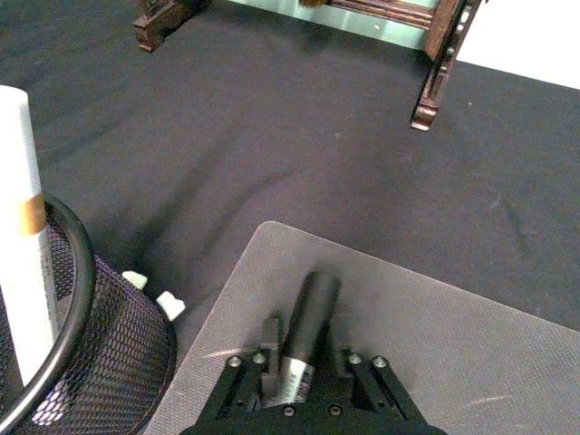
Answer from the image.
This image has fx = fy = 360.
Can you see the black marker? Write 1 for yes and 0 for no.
1

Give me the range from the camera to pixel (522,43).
279 mm

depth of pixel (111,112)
281 mm

